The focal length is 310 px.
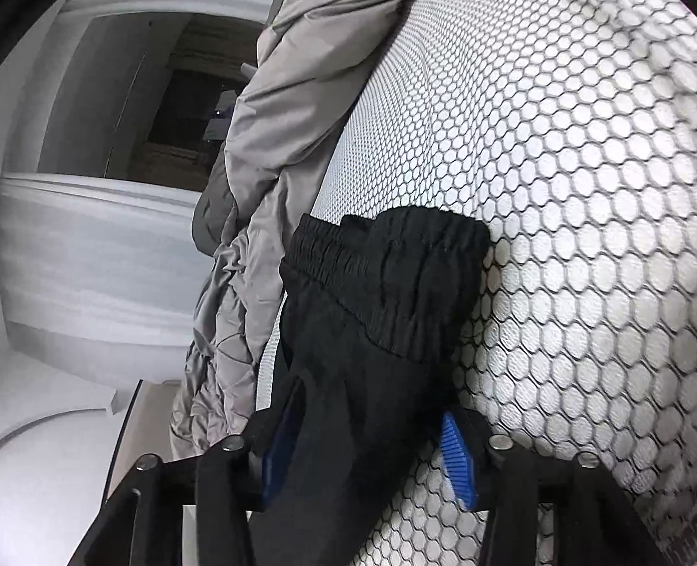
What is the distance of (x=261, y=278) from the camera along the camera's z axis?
66.5cm

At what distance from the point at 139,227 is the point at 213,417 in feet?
4.92

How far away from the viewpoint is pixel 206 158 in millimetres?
3106

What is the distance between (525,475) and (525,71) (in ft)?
0.55

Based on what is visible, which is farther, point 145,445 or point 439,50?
point 145,445

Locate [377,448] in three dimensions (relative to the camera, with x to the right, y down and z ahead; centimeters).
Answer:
(1.2, 7.2, 11.8)

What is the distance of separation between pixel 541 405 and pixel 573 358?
0.067 ft

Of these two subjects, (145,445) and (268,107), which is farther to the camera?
(145,445)

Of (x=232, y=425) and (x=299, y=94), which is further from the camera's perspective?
(x=232, y=425)

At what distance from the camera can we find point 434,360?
4.39 inches

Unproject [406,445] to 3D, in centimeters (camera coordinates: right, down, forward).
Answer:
(2.5, 7.2, 11.8)

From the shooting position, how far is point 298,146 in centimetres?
47.9

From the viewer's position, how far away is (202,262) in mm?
1950

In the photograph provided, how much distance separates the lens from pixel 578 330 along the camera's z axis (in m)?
0.07

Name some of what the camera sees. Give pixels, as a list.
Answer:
- waistband (427, 252)
- mattress (577, 215)

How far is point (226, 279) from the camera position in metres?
0.78

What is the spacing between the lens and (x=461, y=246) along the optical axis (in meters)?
0.11

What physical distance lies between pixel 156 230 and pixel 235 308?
4.823 ft
